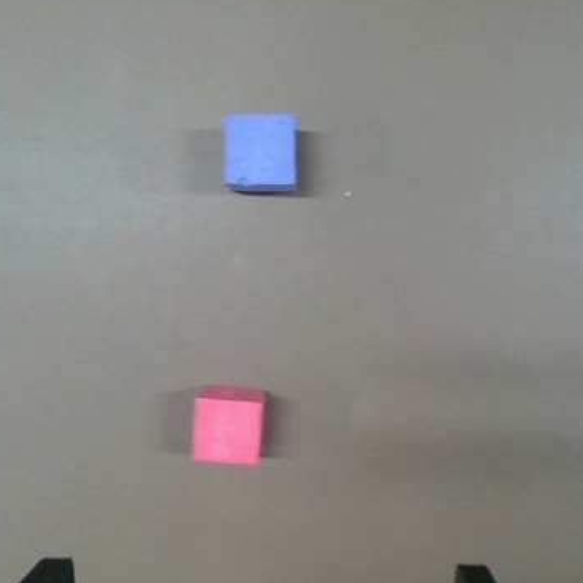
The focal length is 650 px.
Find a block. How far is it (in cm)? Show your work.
Location: (258, 138)
Opposite edges: (259, 113), (259, 191)
Apparent size = 191 - 113 = 78 px
Physical size ≈ 6.5 cm
Depth = focal length · physical size / apparent size = 650 · 6.5 / 78 = 54.2 cm
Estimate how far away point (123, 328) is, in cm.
63.2
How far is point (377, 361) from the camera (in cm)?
64.0
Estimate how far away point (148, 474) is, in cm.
65.3
